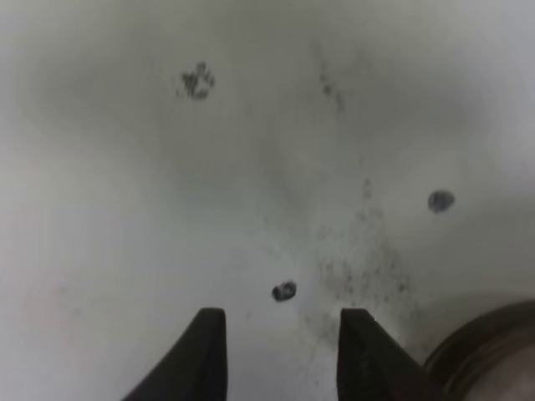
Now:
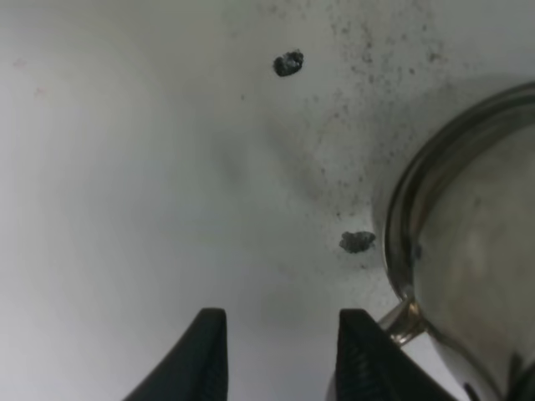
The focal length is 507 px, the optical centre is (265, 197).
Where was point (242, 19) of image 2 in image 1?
[246, 258]
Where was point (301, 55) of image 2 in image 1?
[294, 285]
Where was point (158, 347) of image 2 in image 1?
out of view
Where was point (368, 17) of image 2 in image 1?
[347, 258]
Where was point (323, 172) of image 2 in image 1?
[315, 383]
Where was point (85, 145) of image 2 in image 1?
[108, 358]
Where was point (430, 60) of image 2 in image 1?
[401, 292]
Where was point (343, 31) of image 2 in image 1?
[327, 267]
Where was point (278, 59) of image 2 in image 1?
[276, 288]
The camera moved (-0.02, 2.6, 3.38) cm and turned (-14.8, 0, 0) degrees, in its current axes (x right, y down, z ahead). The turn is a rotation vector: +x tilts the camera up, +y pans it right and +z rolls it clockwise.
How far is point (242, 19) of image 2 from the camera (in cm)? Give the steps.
Match in image 1: (246, 258)
Lens distortion: small
Without the rotation = (246, 258) rotated by (14.8, 0, 0) degrees = (246, 126)
Disparity in y = 126 - 19 = 107 px
Pixels from centre = 126 - 197 = -71 px
Depth = (focal length * move down - pixels from centre * move ahead) / disparity = (507 * 2.6 - (-71) * 3.38) / 107 = (1318.2 - (-239.98)) / 107 = 1558.18 / 107 = 14.6 cm
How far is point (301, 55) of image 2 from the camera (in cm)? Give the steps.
Match in image 1: (294, 285)
Lens distortion: small
Without the rotation = (294, 285) rotated by (14.8, 0, 0) degrees = (294, 153)
Disparity in y = 153 - 55 = 98 px
Pixels from centre = 153 - 197 = -44 px
Depth = (focal length * move down - pixels from centre * move ahead) / disparity = (507 * 2.6 - (-44) * 3.38) / 98 = (1318.2 - (-148.72)) / 98 = 1466.92 / 98 = 15.0 cm
